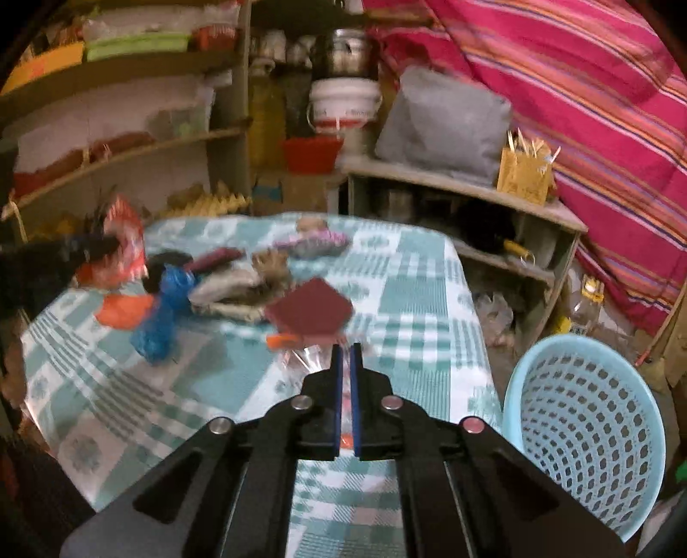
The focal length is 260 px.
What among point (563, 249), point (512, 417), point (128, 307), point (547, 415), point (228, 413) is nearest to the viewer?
point (512, 417)

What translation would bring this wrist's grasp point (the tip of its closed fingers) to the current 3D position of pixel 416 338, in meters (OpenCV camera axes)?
(0.071, 0.020, 0.126)

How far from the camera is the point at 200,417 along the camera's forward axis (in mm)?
172

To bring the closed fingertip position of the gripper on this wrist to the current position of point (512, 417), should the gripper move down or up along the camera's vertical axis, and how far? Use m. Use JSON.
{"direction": "down", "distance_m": 0.064}

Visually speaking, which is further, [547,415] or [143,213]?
[143,213]

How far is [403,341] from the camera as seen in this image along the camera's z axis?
0.25 m

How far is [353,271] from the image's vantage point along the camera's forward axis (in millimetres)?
372

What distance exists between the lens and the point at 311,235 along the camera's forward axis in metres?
0.39

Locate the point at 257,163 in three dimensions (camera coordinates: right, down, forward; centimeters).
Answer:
(-33.9, -46.1, 92.3)

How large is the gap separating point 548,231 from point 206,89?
4.135 feet

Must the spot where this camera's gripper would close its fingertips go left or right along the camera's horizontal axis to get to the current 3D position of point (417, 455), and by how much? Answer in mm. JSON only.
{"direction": "right", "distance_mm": 18}

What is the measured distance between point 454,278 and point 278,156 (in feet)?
3.05

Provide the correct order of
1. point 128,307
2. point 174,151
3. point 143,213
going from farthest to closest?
point 174,151 > point 143,213 > point 128,307

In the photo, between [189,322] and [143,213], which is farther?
[143,213]

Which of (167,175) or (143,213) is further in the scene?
(167,175)

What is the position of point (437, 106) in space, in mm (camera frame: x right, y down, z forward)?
(287, -540, 646)

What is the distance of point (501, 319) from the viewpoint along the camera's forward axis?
82.4cm

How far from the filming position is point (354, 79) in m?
0.79

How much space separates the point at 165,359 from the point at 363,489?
224 millimetres

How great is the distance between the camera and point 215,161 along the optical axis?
35.54 inches

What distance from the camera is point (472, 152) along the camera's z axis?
65.0 cm

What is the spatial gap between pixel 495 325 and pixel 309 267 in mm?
774

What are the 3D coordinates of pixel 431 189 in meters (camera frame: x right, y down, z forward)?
(0.307, -0.328, 0.861)

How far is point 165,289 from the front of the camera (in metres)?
0.24

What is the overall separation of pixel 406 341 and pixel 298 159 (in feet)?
2.52

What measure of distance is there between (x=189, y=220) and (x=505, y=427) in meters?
0.68

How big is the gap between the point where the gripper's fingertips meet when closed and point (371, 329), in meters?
0.14
